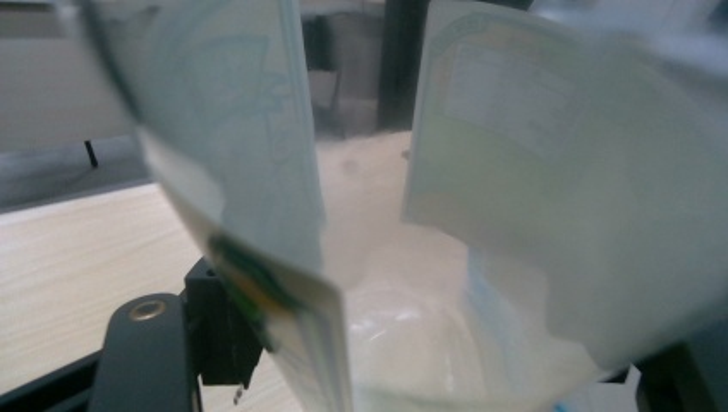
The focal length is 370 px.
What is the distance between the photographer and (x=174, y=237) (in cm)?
36.9

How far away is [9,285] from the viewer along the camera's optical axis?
301 millimetres

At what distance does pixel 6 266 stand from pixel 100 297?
0.094m

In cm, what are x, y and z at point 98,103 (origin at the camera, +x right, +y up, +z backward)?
(-87.7, 33.9, -122.0)

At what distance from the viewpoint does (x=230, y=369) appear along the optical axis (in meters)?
0.068

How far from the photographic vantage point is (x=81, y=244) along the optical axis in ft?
1.138

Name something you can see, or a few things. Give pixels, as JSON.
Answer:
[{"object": "bottle", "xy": [515, 213]}]

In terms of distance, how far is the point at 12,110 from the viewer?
112.3cm

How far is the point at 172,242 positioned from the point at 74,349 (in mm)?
121

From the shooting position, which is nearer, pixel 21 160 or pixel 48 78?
pixel 48 78

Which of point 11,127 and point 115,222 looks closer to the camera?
point 115,222

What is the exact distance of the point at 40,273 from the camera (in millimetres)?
314

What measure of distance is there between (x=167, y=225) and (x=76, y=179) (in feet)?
4.584

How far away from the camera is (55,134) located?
3.968ft

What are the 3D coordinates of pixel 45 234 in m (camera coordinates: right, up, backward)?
(-0.304, -0.027, -0.352)

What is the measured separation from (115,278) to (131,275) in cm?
1.2

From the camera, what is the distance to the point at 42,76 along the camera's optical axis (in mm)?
1114

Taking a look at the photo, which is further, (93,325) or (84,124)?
(84,124)
